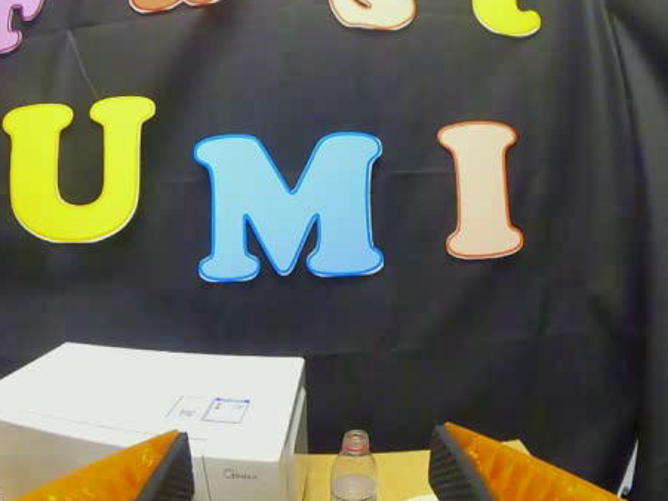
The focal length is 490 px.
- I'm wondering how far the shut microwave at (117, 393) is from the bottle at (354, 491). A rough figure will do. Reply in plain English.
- The segment joining the bottle at (354, 491) and the shut microwave at (117, 393) has a length of 0.32 m.
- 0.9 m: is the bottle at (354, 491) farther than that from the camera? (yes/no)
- no
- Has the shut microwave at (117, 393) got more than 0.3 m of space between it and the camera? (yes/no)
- yes
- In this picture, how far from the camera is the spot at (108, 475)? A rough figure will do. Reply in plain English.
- The spot at (108, 475) sits 0.11 m from the camera.
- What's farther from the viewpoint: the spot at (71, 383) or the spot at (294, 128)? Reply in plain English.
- Comparing the spot at (71, 383) with the spot at (294, 128), the object at greater depth is the spot at (294, 128).
